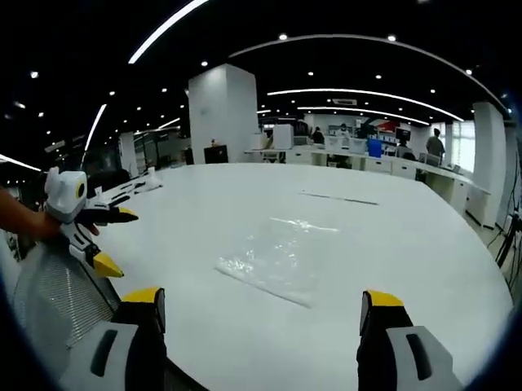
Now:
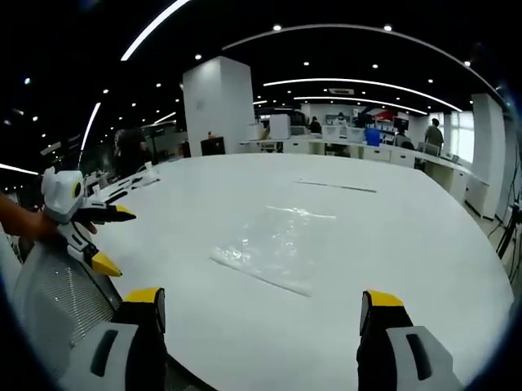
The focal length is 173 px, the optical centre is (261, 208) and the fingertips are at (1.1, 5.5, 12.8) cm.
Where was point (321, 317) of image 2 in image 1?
[321, 327]
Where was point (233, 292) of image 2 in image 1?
[236, 301]
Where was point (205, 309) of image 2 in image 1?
[206, 317]
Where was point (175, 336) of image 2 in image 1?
[176, 341]
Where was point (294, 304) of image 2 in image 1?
[295, 314]
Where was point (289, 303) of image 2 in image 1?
[290, 314]
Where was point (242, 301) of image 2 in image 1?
[244, 311]
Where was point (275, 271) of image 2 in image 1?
[277, 282]
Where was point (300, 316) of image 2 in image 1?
[301, 326]
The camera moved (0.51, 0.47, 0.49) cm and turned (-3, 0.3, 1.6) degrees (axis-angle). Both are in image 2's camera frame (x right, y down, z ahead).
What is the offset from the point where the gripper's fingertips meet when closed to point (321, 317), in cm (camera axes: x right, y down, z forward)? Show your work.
In image 1: (321, 327)
Lens distortion: too large to triangulate
Depth ≈ 16.1 cm
Right of the camera ≈ 6.9 cm
Down from the camera ≈ 12.6 cm
Offset = (right, down, depth) − fingertips = (6.9, 12.6, 16.1) − (1.1, 5.5, 12.8) = (5.8, 7.1, 3.3) cm
Between the fingers? no
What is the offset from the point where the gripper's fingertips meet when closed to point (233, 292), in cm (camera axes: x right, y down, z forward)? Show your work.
In image 1: (236, 301)
Lens distortion: too large to triangulate
Depth ≈ 20.8 cm
Right of the camera ≈ -3.7 cm
Down from the camera ≈ 11.2 cm
Offset = (right, down, depth) − fingertips = (-3.7, 11.2, 20.8) − (1.1, 5.5, 12.8) = (-4.8, 5.7, 8.0) cm
Between the fingers? no
